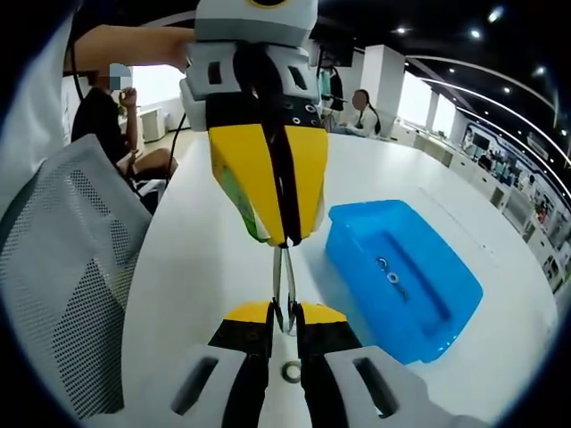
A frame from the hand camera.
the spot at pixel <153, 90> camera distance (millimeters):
2629
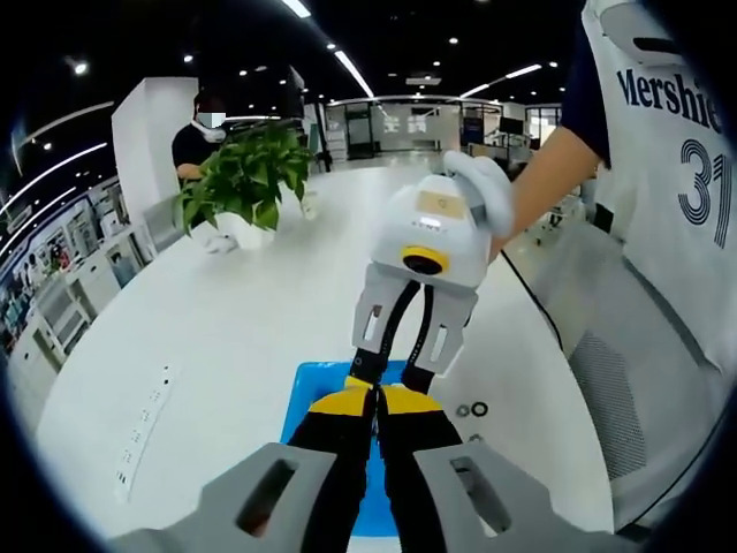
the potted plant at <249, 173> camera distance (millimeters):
442
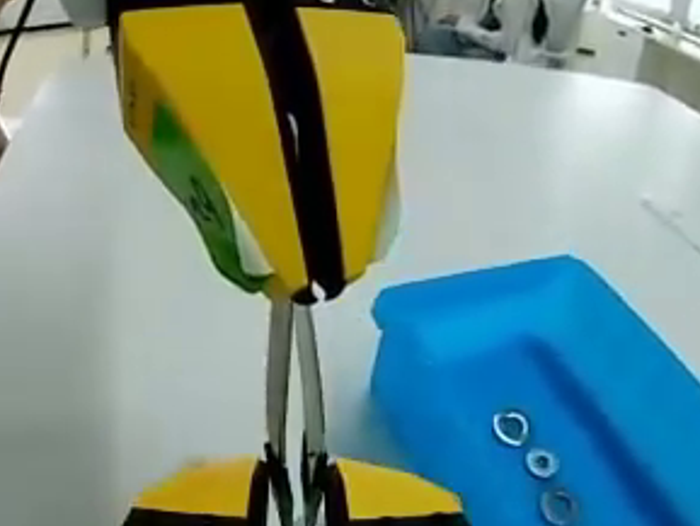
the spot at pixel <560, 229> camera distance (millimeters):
378
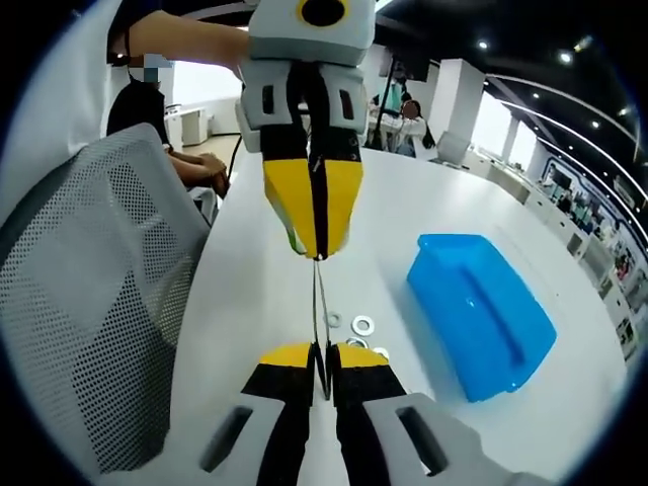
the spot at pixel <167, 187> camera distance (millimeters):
180
